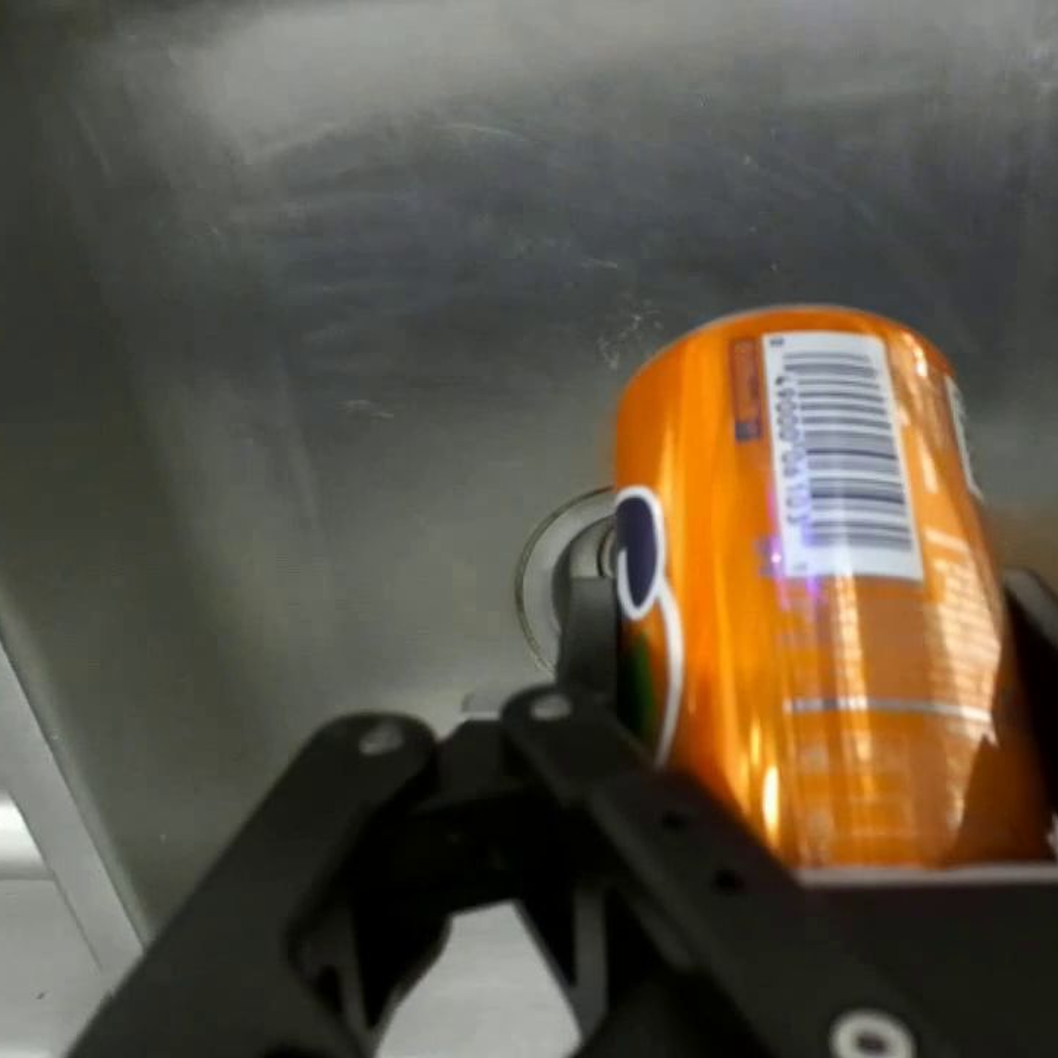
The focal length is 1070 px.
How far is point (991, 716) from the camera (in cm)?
13.1
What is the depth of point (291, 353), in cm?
39.7
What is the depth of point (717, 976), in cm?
7.6
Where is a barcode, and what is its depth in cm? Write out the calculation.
Pixel: (845, 497)
Edge pixels: (773, 463), (902, 452)
Apparent span = √((902 − 773)² + (463 − 452)²) = 129 px
Real span ≈ 1.8 cm
Depth = focal length × real span ÷ apparent span = 1070 × 1.8 ÷ 129 = 14.9 cm
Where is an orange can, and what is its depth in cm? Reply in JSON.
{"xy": [819, 673], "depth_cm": 13.0}
